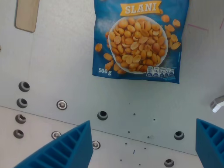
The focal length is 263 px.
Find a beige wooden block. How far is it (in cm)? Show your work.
Position in the image: (26, 15)
Edges: (15, 13), (36, 16)
Apparent size = √((36 − 15)² + (16 − 13)²) = 21 px
True size ≈ 3.1 cm
Distance from the camera = focal length × true size ÷ apparent size = 263 × 3.1 ÷ 21 = 38.8 cm
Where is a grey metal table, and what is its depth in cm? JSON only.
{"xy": [143, 144], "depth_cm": 48.5}
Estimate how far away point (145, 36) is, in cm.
38.0
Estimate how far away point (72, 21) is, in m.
0.401
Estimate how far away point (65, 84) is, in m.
0.441
